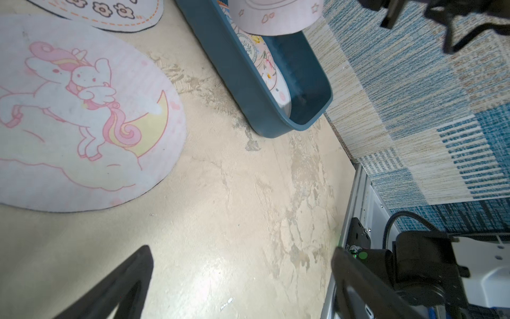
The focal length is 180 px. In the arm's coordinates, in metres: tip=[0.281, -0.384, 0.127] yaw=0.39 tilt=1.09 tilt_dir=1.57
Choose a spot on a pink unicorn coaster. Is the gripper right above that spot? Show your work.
Pink unicorn coaster: pixel (93, 120)
Spot straight below the gripper: (181, 256)
Error right in the picture ≈ -0.101 m
Error up in the picture ≈ 0.101 m
Picture right, in the arm's axes = (cos(yaw), sin(yaw)) = (cos(0.39), sin(0.39)) = (0.925, 0.380)
Picture up, in the arm's axes = (-sin(yaw), cos(yaw)) = (-0.380, 0.925)
Move = error right × picture right + error up × picture up = -0.101 × (0.925, 0.380) + 0.101 × (-0.380, 0.925) = (-0.132, 0.055) m
Goal = tip + move = (0.281, -0.384) + (-0.132, 0.055) = (0.149, -0.329) m
Length of the move = √((-0.132)² + 0.055²) = 0.143 m
Lined up (within 0.02 m)? 0.143 ≥ 0.02, so no
